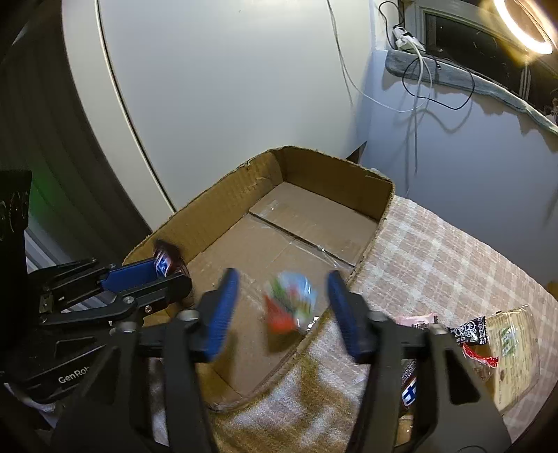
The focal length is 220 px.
<question>How much distance separates the camera from the spot at 236,69?</question>
<answer>22.3 centimeters, roughly.</answer>
<question>What's the depth of the spot at 169,227 in this frame?</question>
<answer>The spot at 169,227 sits about 20.2 centimeters away.</answer>
<question>Quick one: depth of the spot at 410,129?</question>
<answer>51.4 centimeters or so.</answer>
<question>i need the depth for the spot at 251,248</question>
<answer>I'd say 23.9 centimeters.</answer>
<question>what depth is the spot at 196,290 at</question>
<answer>Depth: 20.6 centimeters.</answer>
<question>If I drew a straight line from the spot at 236,69 to the spot at 196,290, how long would it be?</question>
<answer>About 27.1 centimeters.</answer>
<question>Has the spot at 176,132 got more than 10 centimeters of space between it and the camera?</question>
<answer>yes</answer>
